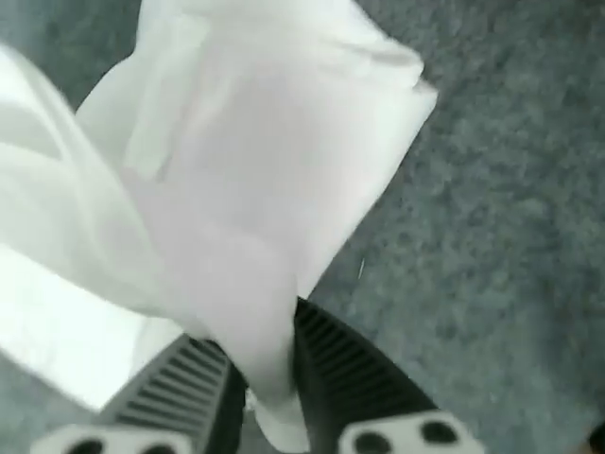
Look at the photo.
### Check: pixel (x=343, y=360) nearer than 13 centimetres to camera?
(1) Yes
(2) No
1

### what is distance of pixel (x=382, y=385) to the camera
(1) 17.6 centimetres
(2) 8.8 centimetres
2

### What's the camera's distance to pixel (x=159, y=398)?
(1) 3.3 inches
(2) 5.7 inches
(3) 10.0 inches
1

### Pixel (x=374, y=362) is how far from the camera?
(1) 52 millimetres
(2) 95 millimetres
2

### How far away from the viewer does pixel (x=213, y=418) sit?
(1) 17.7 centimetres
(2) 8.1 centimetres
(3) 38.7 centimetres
2

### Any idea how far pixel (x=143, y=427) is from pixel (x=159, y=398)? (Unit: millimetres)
8 millimetres.

